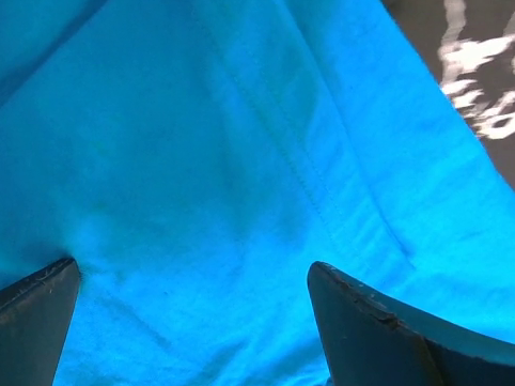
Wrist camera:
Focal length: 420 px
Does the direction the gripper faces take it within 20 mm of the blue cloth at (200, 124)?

no

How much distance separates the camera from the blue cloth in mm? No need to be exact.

about 132 mm

